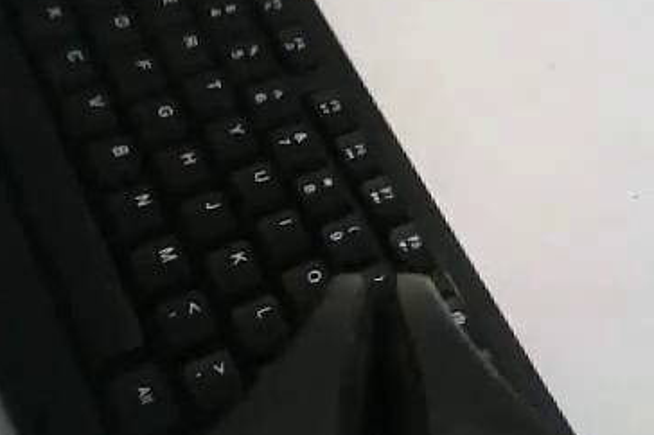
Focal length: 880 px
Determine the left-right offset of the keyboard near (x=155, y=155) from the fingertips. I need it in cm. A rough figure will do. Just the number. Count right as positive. -7
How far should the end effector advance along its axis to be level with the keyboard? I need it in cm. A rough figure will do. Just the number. 16
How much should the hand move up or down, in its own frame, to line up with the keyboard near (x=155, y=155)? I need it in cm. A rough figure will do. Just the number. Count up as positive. -3
